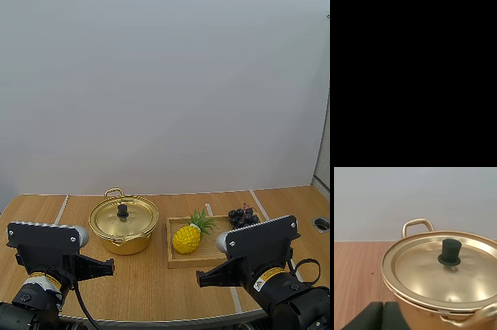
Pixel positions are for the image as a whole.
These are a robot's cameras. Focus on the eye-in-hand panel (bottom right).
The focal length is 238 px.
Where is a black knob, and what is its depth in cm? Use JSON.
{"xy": [449, 251], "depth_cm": 27.3}
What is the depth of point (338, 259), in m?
0.439
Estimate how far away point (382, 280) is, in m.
0.383
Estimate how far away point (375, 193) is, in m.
0.449
